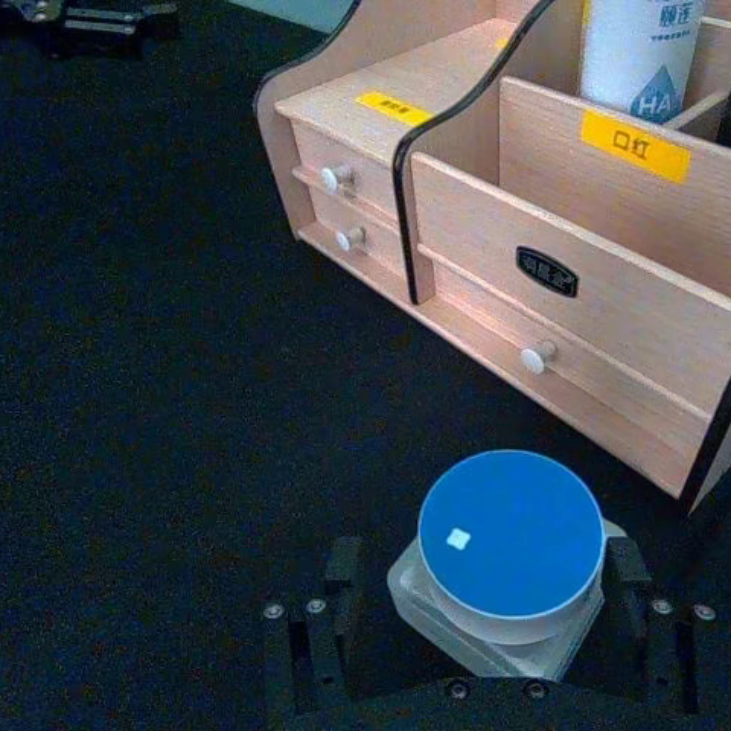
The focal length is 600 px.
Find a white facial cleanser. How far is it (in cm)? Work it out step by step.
Pixel: (643, 46)
Edges: (583, 57), (692, 62)
Size in the image = sqrt((692 - 583)^2 + (62 - 57)^2) = 109 px
Real size ≈ 4.4 cm
Distance = focal length * real size / size in the image = 600 * 4.4 / 109 = 24.2 cm
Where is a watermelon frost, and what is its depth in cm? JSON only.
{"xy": [509, 556], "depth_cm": 16.3}
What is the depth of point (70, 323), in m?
0.334
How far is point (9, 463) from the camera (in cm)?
27.0
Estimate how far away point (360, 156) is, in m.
0.293
